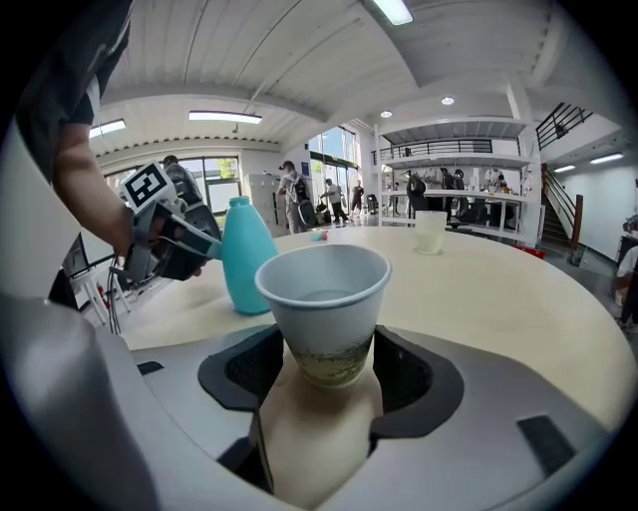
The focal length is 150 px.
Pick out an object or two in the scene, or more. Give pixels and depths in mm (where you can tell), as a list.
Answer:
- bottle (243, 255): 156 mm
- cup (325, 300)

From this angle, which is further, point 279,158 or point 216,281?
point 279,158

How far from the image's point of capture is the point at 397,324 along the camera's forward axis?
0.467ft

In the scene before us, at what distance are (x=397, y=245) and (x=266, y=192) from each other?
3902 mm

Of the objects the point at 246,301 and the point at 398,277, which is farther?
the point at 398,277

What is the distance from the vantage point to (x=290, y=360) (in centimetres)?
11.2

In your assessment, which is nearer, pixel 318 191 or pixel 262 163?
pixel 262 163

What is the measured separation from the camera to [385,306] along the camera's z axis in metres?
0.172

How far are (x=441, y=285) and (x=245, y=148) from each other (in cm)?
476.3

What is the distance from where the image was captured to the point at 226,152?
306.2cm

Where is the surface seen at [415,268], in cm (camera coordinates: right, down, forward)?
(17.0, 2.6, 26.1)

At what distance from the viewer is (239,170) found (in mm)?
3450

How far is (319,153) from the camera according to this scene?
4985 millimetres

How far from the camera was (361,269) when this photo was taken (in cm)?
10.0

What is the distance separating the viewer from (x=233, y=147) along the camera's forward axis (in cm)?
299.8

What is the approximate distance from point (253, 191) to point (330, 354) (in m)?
4.014

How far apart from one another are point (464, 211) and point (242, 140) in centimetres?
504.3

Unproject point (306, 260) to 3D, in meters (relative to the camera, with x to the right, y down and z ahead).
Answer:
(-0.013, 0.004, 0.105)
